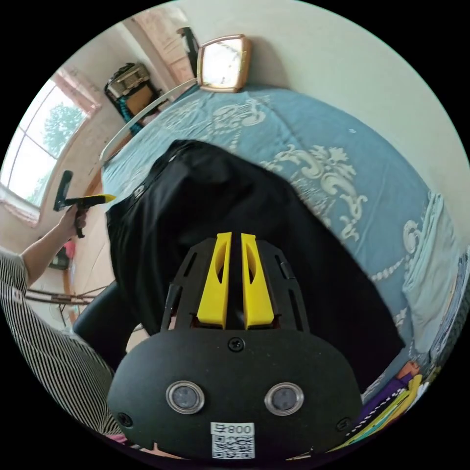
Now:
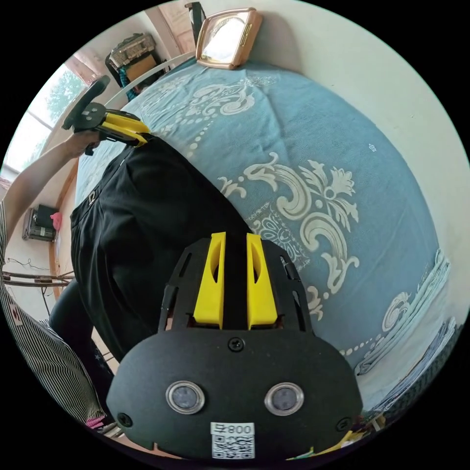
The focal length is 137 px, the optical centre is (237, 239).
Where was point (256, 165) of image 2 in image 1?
[282, 152]
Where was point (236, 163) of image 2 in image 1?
[268, 153]
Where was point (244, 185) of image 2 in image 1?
[279, 163]
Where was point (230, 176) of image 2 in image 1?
[268, 160]
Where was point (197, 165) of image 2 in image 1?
[241, 157]
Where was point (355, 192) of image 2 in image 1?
[348, 158]
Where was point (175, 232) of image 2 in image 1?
[238, 196]
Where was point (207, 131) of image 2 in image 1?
[239, 137]
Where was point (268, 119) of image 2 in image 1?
[279, 125]
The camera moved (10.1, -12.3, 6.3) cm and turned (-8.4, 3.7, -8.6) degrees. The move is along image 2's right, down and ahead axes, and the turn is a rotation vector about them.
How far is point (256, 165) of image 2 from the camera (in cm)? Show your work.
Match in image 1: (282, 152)
Lens distortion: too large to triangulate
Depth by eye ≈ 21.6 cm
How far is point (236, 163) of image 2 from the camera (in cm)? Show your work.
Match in image 1: (268, 153)
Lens distortion: too large to triangulate
Depth by eye ≈ 22.2 cm
